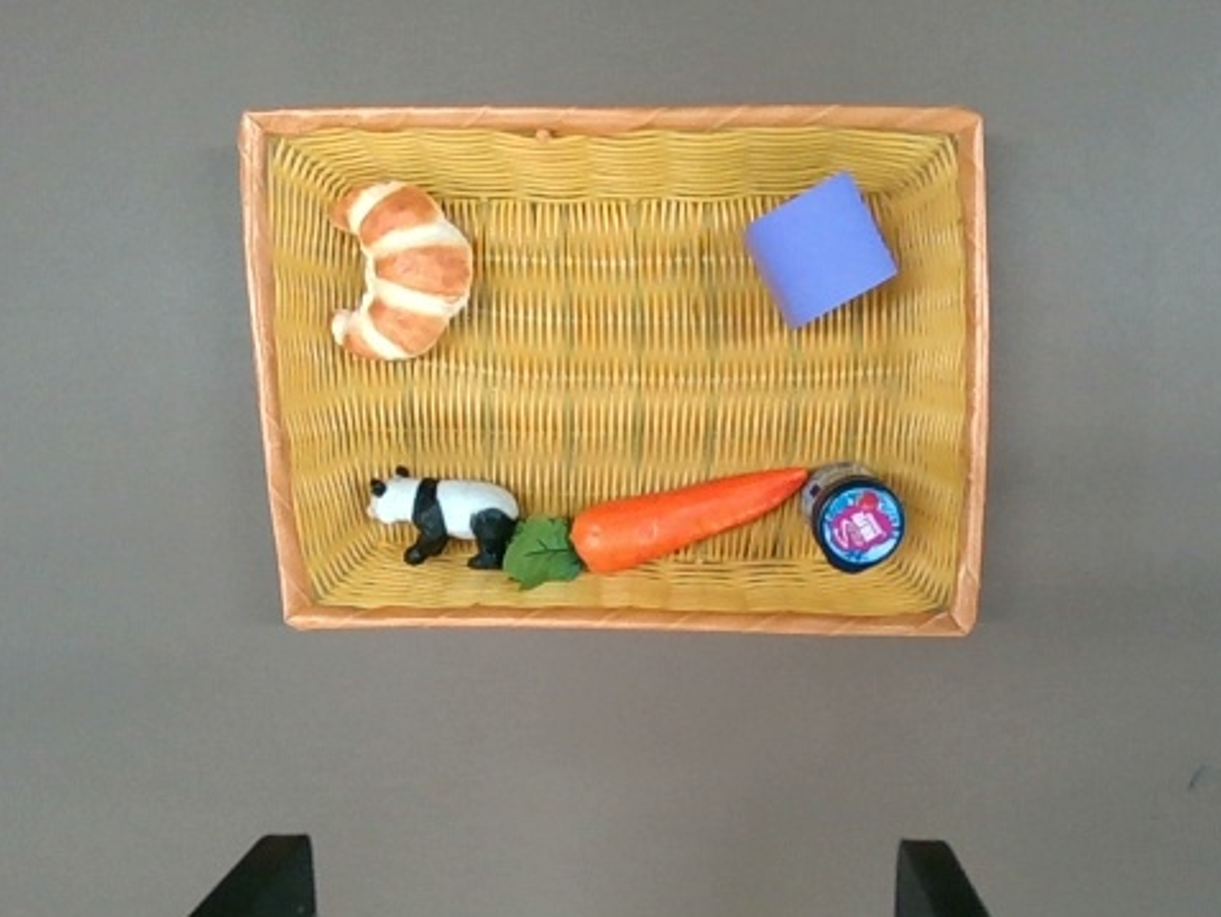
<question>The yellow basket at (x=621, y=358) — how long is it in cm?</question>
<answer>About 39.9 cm.</answer>
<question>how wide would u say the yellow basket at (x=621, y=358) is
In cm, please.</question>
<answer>27.8 cm</answer>
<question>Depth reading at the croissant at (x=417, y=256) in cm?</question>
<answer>It's 54.5 cm away.</answer>
